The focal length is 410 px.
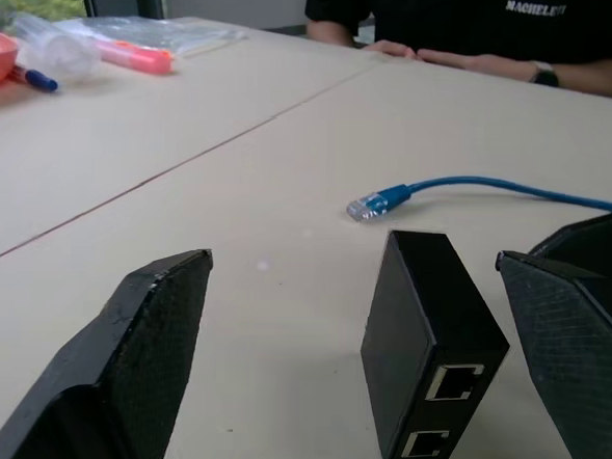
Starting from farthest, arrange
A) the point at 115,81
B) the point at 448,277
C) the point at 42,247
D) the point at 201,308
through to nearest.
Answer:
the point at 115,81 → the point at 42,247 → the point at 448,277 → the point at 201,308

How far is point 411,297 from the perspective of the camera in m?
0.113

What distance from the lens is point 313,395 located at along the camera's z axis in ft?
0.472

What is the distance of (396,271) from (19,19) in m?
0.503

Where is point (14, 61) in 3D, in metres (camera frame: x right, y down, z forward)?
(-0.268, -0.155, 0.382)

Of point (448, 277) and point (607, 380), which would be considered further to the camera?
point (448, 277)

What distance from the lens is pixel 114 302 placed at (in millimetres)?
71

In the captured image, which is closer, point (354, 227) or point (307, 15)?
point (354, 227)

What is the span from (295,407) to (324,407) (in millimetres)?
10

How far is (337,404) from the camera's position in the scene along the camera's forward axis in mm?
142

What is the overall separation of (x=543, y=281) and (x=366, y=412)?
0.275 feet

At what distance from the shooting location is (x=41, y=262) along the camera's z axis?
189mm

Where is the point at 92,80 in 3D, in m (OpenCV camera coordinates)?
(-0.213, -0.150, 0.414)

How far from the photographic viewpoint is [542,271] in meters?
0.082

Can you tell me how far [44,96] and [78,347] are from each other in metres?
0.391

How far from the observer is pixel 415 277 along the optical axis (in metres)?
0.117

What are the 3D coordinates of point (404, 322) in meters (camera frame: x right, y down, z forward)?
(0.028, 0.027, 0.117)

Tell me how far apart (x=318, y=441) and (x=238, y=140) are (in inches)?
9.26

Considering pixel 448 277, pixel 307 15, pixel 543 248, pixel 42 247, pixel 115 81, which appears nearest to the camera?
pixel 448 277

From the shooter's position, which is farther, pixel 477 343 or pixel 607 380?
pixel 477 343

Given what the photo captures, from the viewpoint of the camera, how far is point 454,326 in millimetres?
101

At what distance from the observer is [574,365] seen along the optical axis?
0.233ft

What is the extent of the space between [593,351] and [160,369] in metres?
0.074
